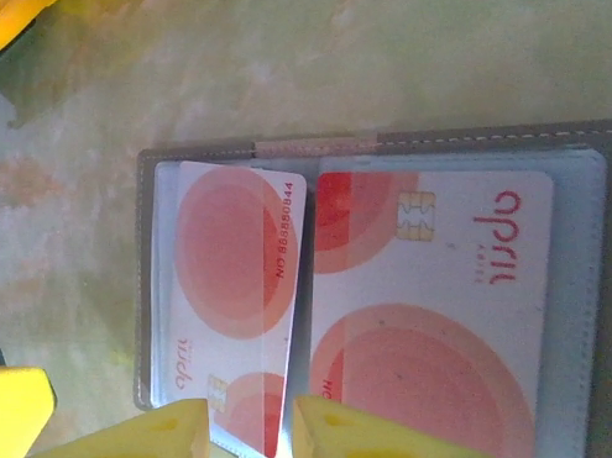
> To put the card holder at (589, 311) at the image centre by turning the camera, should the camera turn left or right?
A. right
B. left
A. right
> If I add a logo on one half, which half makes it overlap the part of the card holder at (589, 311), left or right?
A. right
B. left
A. right
